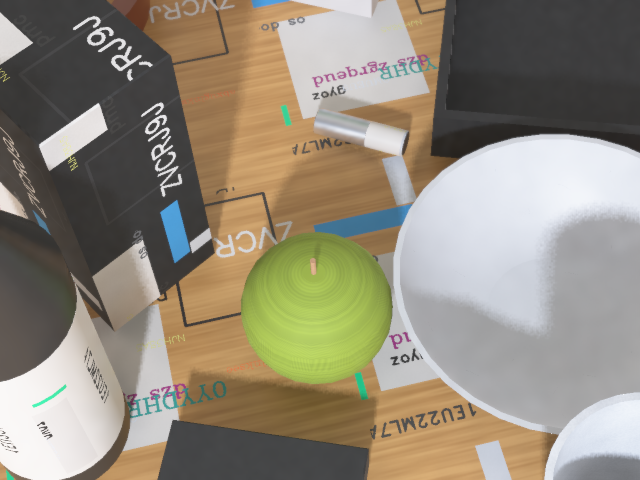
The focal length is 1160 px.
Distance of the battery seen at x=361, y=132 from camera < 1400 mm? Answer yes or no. yes
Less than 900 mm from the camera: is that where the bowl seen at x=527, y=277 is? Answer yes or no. yes
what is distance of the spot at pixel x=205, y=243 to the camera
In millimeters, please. 581 mm
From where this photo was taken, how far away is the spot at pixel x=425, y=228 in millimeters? 559 mm
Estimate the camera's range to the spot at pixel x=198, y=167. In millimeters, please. 625 mm
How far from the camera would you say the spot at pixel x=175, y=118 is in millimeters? 495 mm
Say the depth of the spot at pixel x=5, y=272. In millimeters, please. 406 mm
